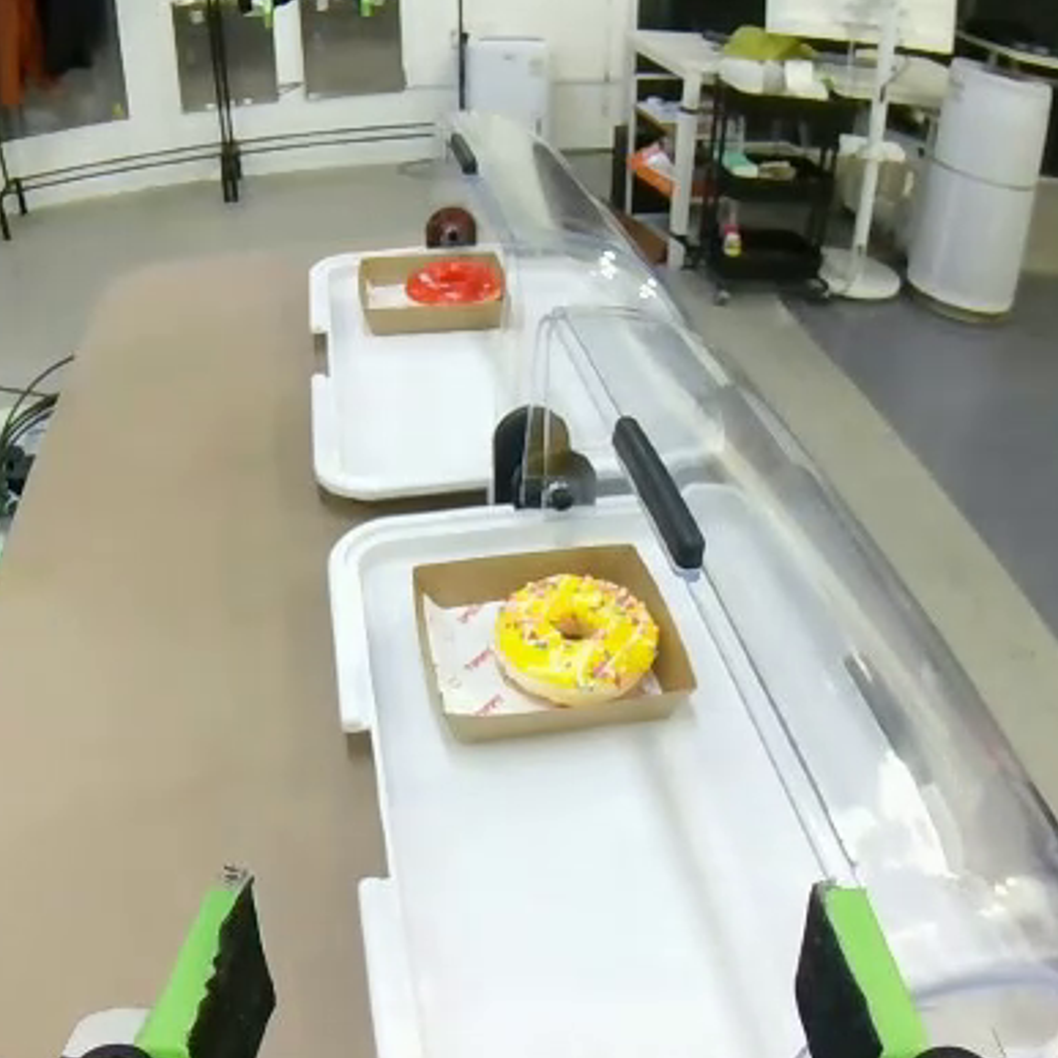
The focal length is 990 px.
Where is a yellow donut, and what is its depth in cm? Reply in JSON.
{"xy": [578, 641], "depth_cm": 57.0}
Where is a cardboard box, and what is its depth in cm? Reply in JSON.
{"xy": [493, 578], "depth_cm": 61.7}
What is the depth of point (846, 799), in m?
0.294
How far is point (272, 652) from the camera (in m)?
0.606
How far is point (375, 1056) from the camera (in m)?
0.416
